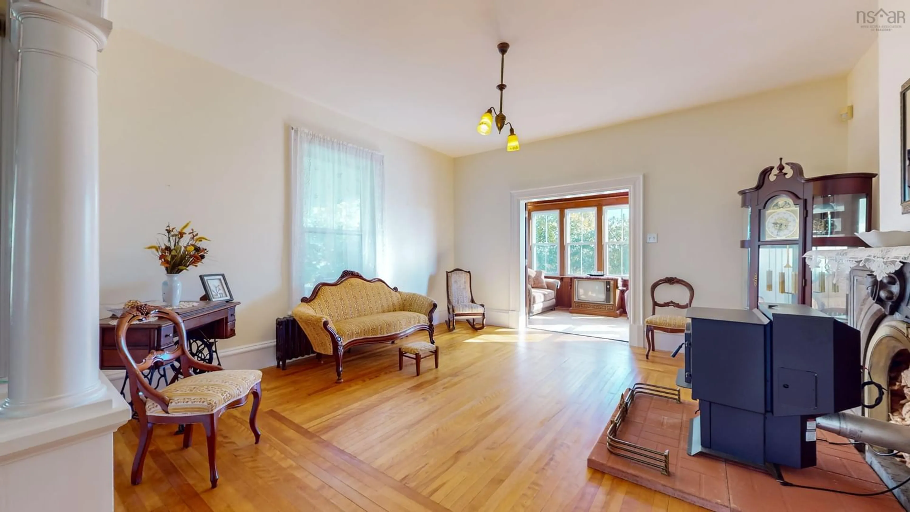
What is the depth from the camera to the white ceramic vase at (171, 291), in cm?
256.1
